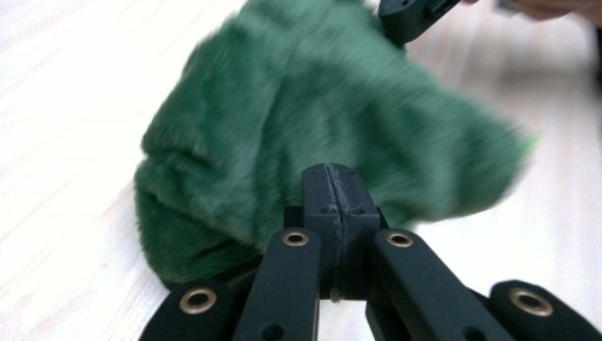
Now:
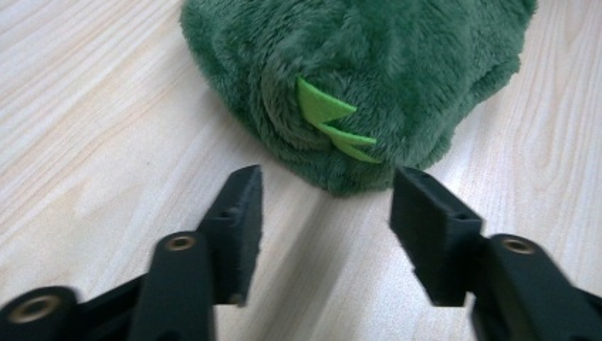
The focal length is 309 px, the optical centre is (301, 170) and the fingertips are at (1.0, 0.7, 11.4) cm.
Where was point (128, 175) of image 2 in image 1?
[82, 280]
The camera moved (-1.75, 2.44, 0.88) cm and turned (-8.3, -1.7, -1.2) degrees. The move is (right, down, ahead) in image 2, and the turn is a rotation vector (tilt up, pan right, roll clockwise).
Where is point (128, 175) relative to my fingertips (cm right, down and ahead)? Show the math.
Same point in image 1: (82, 280)
Lens distortion: small
Without the rotation = (82, 280) rotated by (8.3, 1.7, 1.2) degrees = (102, 226)
Shift in y = 226 − 175 = 51 px
Pixels from centre = 226 − 170 = 56 px
Depth = (focal length × move down − pixels from centre × move ahead) / shift = (309 × 2.44 − 56 × 0.88) / 51 = (753.96 − 49.28) / 51 = 704.68 / 51 = 13.8 cm
Right of the camera = (x − centre x) × depth / focal length = (128 − 301) × 13.8 / 309 = -7.7 cm
Down from the camera = (y − centre y) × depth / focal length = (175 − 170) × 13.8 / 309 = 0.2 cm
Offset = (right, down, depth) − fingertips = (-7.7, 0.2, 13.8) − (1.0, 0.7, 11.4) = (-8.7, -0.5, 2.4) cm
Would the fingertips close on that exact spot? no
